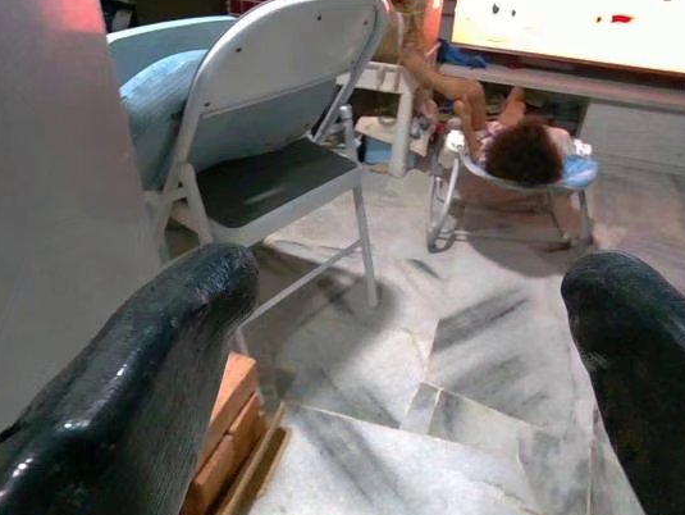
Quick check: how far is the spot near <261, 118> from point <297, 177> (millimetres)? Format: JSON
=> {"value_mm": 137}
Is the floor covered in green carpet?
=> No, it's grey and white tile.
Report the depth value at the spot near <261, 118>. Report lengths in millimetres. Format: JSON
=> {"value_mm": 898}
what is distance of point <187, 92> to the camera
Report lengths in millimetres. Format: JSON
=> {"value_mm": 730}
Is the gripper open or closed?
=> The gripper is open.
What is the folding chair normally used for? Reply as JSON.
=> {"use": "sitting on"}
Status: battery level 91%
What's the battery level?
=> The battery level is 91%.
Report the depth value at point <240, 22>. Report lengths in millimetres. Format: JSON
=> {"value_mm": 678}
